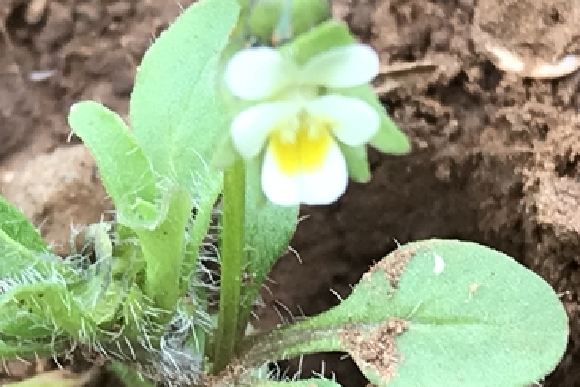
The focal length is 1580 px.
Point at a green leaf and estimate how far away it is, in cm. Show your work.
Location: (438, 324)
Edge pixels: (248, 346), (568, 321)
Size in pixels = sqrt((568 - 248)^2 + (346 - 321)^2) = 321 px
True size: about 2.7 cm
Depth = focal length * true size / size in pixels = 1580 * 2.7 / 321 = 13.3 cm
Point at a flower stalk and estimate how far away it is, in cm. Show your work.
Location: (231, 264)
Edge pixels: (222, 370), (237, 161)
Size in pixels = sqrt((237 - 222)^2 + (370 - 161)^2) = 210 px
True size: about 1.8 cm
Depth = focal length * true size / size in pixels = 1580 * 1.8 / 210 = 13.5 cm
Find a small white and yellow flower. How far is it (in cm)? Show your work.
Location: (302, 119)
Edge pixels: (297, 204), (304, 63)
Size in pixels = sqrt((304 - 297)^2 + (204 - 63)^2) = 141 px
True size: about 1.0 cm
Depth = focal length * true size / size in pixels = 1580 * 1.0 / 141 = 11.2 cm
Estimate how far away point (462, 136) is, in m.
0.16
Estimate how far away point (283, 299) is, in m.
0.16
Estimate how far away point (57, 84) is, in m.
0.17
